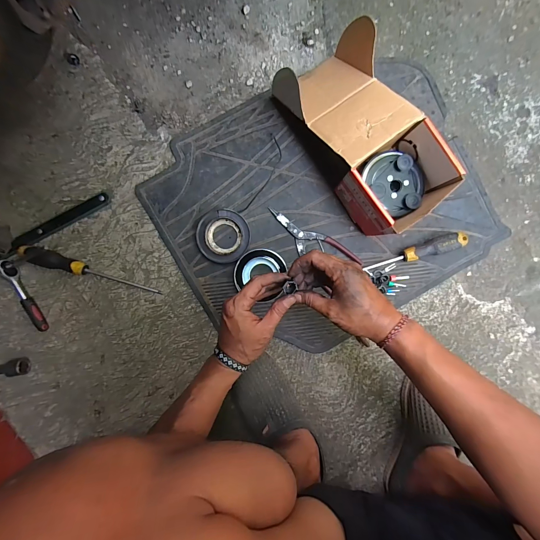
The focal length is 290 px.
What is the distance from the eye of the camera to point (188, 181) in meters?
0.536

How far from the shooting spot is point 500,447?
0.270 m

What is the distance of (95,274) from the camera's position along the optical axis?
545 millimetres

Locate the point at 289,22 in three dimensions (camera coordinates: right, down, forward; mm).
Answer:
(34, -437, 513)

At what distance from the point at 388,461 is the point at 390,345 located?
33.1 cm

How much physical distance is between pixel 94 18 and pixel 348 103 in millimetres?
485

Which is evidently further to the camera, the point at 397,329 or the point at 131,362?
the point at 131,362

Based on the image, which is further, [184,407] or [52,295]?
[52,295]

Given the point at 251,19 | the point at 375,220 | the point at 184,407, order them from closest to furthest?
the point at 184,407 < the point at 375,220 < the point at 251,19

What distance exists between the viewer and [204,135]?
0.530 metres

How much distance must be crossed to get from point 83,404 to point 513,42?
1046 millimetres

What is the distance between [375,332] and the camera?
1.118 feet

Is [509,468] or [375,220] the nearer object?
[509,468]

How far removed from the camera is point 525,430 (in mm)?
264

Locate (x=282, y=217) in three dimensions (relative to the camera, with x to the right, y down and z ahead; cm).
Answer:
(2.3, -9.6, 53.4)

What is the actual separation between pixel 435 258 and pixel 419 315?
0.112 m

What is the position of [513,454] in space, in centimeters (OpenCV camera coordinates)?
(22.0, 16.7, 26.3)

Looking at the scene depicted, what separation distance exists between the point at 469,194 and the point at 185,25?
60.1 centimetres

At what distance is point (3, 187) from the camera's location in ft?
1.723

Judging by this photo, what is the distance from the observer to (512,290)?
0.569 metres

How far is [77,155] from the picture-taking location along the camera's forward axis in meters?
0.532

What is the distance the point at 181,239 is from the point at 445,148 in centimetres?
45.8

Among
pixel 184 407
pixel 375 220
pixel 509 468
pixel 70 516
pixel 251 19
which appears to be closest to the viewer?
pixel 70 516
